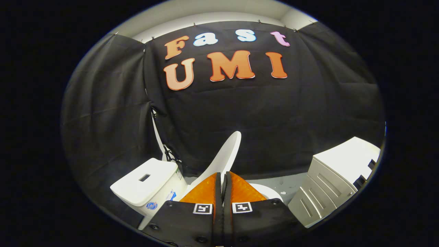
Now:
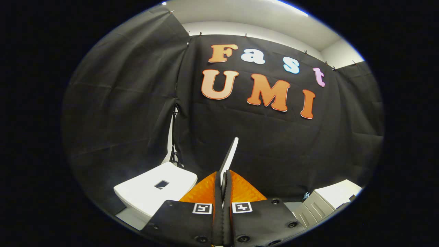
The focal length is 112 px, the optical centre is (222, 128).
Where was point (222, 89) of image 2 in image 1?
[184, 77]
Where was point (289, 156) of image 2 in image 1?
[278, 122]
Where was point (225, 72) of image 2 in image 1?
[182, 62]
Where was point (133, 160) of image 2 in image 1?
[131, 167]
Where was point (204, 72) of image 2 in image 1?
[165, 69]
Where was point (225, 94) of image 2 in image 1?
[188, 81]
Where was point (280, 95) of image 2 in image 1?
[241, 64]
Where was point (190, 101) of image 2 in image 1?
[163, 99]
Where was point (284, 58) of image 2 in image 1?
[237, 31]
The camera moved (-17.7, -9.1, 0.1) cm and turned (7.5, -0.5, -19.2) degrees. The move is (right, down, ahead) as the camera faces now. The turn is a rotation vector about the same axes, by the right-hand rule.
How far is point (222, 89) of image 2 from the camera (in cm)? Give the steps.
Match in image 1: (184, 77)
Lens distortion: too large to triangulate
Depth by eye: about 104.4 cm
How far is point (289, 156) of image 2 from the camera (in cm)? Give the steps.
Match in image 1: (278, 122)
Lens distortion: too large to triangulate
Depth by eye: about 101.0 cm
